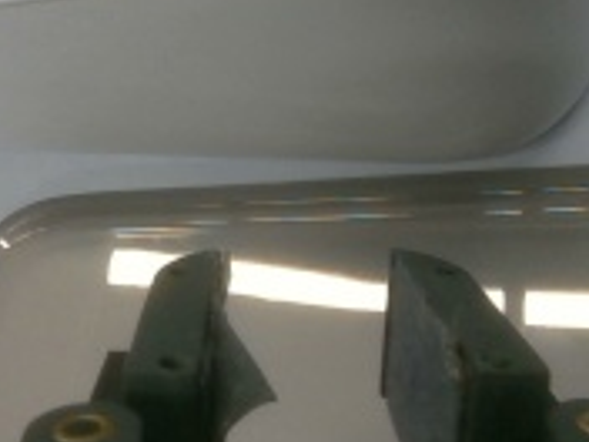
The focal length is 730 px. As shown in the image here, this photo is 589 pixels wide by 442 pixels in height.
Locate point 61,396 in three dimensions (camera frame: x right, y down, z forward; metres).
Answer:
(-0.063, 0.048, 0.190)

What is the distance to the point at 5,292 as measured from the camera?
21.3cm

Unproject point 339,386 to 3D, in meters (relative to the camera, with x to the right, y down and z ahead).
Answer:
(0.010, 0.037, 0.162)

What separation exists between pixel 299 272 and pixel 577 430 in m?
0.111

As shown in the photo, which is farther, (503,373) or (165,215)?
(165,215)

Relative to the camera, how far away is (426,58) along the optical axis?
13.2 cm

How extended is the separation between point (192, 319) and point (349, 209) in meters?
0.098

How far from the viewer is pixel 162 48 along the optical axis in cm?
14.4

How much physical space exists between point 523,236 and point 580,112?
3.2cm

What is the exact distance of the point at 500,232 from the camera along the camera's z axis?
16.2 cm

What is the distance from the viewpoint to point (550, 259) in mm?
156

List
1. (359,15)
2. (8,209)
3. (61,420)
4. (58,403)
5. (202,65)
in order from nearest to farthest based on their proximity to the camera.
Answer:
(61,420), (359,15), (202,65), (58,403), (8,209)

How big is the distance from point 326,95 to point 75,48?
5.3 cm

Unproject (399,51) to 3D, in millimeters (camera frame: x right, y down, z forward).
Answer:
(18, -29, 130)

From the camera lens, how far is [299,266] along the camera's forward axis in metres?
0.179

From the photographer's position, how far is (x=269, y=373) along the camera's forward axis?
0.170 m

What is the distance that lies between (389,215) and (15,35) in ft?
0.303

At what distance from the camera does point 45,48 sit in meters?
0.154

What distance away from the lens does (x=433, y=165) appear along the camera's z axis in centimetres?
17.6

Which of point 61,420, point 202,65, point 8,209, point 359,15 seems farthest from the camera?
point 8,209

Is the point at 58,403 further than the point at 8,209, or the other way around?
the point at 8,209

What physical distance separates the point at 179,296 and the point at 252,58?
6.4 cm
